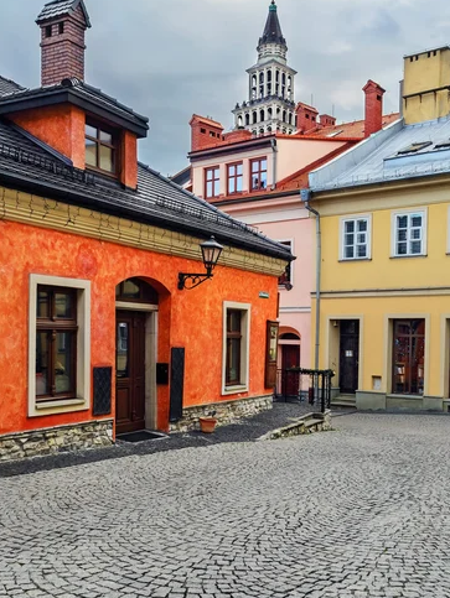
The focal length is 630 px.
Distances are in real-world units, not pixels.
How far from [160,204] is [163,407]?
419cm

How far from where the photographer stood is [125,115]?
502 inches

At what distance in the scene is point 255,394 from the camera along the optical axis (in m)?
15.9

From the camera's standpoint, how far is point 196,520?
21.6ft

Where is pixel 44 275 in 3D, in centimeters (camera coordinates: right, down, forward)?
(-277, -36, 976)

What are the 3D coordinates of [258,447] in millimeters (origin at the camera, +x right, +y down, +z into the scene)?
(609, 2704, 11474)

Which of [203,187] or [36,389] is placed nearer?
[36,389]

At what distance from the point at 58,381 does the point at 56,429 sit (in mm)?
790

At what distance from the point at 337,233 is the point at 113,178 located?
41.9ft

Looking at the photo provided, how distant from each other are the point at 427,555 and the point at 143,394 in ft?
25.8

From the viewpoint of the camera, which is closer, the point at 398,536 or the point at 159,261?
the point at 398,536

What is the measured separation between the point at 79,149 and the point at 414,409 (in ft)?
49.5

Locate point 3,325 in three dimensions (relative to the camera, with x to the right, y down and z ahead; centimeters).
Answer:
(-317, 37, 912)

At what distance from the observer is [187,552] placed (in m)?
5.56

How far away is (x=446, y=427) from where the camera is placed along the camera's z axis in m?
16.4

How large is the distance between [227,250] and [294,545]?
9.23 metres

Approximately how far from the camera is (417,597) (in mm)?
4639

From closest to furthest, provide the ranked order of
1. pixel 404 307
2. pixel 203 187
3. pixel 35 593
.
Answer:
pixel 35 593 → pixel 404 307 → pixel 203 187

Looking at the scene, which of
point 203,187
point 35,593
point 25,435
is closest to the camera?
point 35,593

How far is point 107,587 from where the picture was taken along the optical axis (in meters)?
4.73

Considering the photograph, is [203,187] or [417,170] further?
[203,187]

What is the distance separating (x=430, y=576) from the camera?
5.10 meters

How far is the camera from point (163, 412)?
12.6 metres
